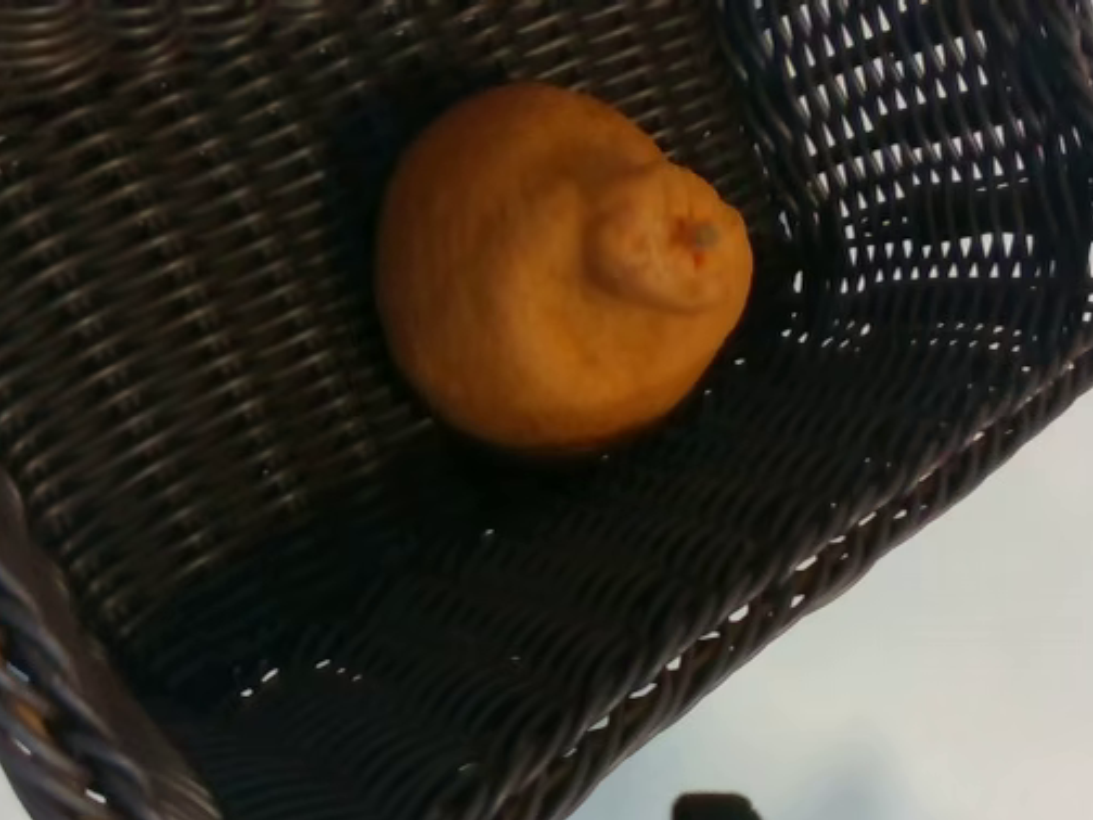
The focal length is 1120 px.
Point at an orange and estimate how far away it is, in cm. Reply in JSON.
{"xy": [554, 270], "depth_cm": 27.8}
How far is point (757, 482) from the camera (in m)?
0.300
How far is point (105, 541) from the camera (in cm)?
27.6
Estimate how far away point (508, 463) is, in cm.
33.3
